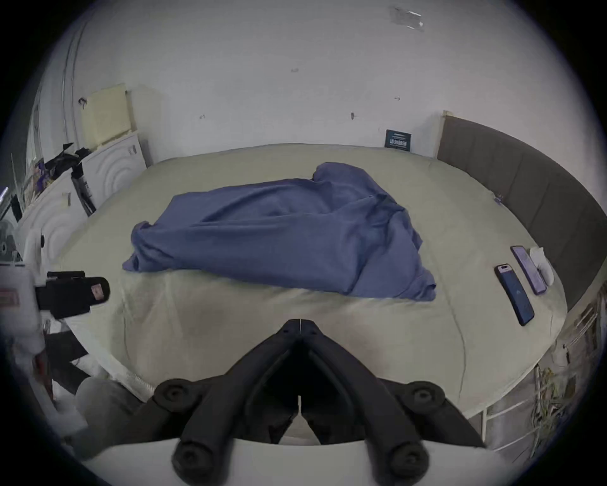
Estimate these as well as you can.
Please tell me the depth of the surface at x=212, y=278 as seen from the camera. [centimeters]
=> 25.5
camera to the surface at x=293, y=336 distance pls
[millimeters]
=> 86
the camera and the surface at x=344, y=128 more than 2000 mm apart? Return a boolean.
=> false
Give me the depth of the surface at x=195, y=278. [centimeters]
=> 25.4
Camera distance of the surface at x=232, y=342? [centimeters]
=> 18.7
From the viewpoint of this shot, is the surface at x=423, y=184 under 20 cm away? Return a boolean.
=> false
